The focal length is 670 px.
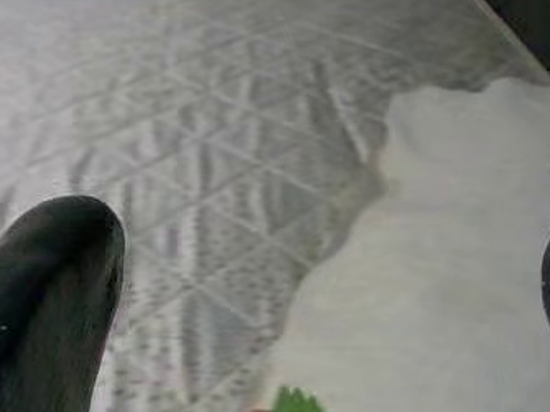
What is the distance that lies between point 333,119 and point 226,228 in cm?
25.9

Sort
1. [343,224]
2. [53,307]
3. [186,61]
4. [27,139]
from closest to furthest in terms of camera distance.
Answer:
[53,307], [343,224], [27,139], [186,61]

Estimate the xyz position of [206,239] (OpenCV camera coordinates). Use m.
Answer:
(-0.070, 0.035, 0.694)

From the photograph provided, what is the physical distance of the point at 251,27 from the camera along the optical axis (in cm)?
113.7

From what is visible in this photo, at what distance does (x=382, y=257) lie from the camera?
465 mm

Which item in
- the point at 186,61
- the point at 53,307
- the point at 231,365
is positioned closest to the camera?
the point at 53,307

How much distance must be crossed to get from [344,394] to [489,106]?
35.1 centimetres

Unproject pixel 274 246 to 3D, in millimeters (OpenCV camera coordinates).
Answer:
(0, 41, 685)

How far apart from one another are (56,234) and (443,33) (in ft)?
3.630

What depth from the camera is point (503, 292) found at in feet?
1.328

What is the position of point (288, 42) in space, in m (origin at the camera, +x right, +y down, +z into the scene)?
(0.023, -0.264, 1.087)

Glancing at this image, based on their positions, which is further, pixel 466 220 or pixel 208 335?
pixel 208 335

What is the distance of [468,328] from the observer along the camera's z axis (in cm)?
39.0

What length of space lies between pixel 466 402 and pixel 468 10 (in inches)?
38.44

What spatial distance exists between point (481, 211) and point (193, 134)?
1.543 feet

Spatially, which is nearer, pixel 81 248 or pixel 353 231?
pixel 81 248

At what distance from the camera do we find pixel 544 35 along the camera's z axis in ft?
3.251

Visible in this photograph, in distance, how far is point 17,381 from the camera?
0.221 ft

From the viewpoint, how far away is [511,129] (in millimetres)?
562

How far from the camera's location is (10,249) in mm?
82

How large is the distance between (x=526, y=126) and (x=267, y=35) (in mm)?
624

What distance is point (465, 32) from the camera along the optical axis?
3.659 feet

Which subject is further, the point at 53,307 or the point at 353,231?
the point at 353,231
